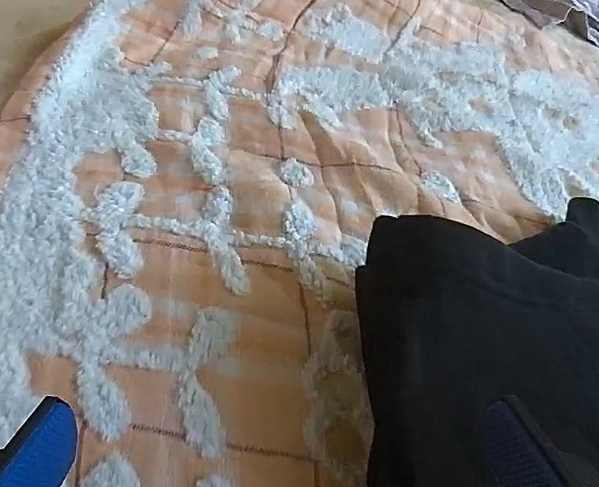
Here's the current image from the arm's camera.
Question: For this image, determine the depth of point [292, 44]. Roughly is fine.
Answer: 33 centimetres

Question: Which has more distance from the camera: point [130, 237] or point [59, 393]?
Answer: point [130, 237]

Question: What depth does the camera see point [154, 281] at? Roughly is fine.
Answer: 19 centimetres

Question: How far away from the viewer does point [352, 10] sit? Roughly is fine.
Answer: 36 centimetres

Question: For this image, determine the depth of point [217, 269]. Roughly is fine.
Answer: 19 centimetres

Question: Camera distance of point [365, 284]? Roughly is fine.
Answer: 18 centimetres

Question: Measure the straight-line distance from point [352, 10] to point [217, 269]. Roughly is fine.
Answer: 27 centimetres

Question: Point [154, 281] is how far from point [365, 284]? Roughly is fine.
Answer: 8 centimetres

